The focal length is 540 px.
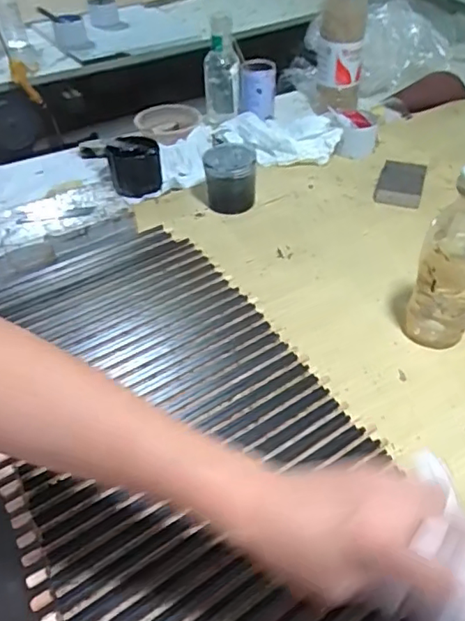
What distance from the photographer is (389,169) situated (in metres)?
0.921

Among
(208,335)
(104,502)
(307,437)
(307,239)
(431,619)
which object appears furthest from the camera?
(307,239)

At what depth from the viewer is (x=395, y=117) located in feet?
3.713

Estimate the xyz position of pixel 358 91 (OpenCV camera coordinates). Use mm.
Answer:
(266, -459, 1162)

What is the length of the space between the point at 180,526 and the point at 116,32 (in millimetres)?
1344

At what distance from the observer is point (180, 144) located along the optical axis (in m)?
1.027

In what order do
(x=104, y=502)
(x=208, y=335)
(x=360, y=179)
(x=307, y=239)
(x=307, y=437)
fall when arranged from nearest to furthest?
(x=104, y=502) → (x=307, y=437) → (x=208, y=335) → (x=307, y=239) → (x=360, y=179)

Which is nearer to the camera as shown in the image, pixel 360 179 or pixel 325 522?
pixel 325 522

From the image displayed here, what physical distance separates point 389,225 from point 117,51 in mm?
965

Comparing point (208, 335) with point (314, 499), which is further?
point (208, 335)

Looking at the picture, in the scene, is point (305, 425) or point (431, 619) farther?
point (305, 425)

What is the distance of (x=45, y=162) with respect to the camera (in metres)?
1.018

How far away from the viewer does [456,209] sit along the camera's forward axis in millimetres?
548

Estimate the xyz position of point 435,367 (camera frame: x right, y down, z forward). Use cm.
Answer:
(23.4, 6.6, 61.9)

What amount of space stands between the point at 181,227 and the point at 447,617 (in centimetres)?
67.2

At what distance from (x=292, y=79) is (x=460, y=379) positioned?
3.100 feet

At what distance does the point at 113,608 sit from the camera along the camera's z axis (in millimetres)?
388

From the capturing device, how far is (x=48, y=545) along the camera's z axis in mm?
423

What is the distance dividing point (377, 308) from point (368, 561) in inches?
17.41

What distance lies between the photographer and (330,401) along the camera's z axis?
0.526 meters

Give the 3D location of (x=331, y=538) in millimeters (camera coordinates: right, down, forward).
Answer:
(55, 127, 296)

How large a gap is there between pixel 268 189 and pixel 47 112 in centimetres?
75.4

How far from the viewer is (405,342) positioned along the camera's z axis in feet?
2.130
